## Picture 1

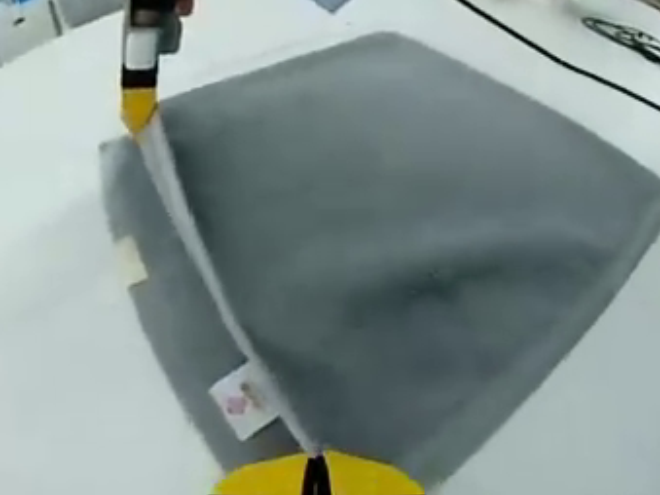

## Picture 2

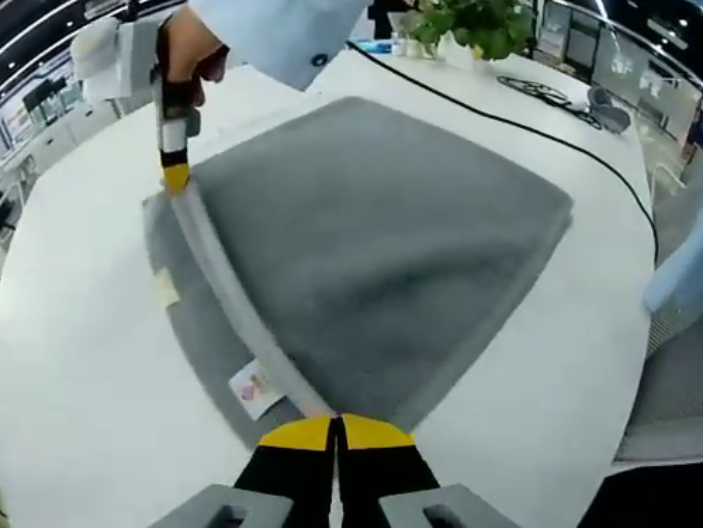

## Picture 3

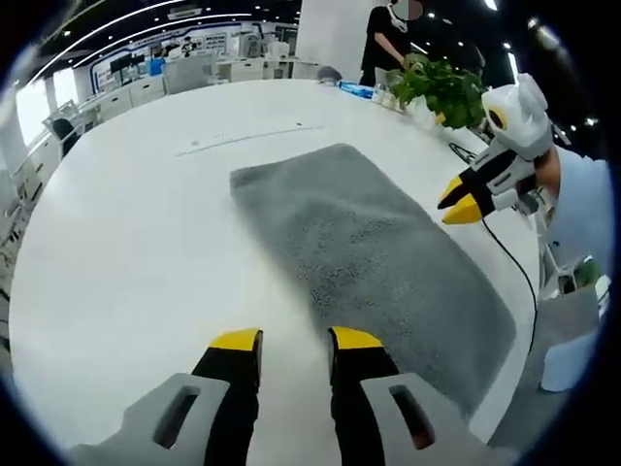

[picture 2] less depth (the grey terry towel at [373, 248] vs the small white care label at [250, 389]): the small white care label
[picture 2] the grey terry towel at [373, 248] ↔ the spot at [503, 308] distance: 105 mm
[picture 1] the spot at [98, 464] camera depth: 145 mm
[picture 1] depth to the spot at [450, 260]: 217 mm
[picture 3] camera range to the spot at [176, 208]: 201 mm
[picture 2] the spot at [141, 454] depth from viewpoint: 121 mm
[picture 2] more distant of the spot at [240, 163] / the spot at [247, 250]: the spot at [240, 163]
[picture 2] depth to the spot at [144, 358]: 166 mm
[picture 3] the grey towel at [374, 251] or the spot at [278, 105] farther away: the spot at [278, 105]
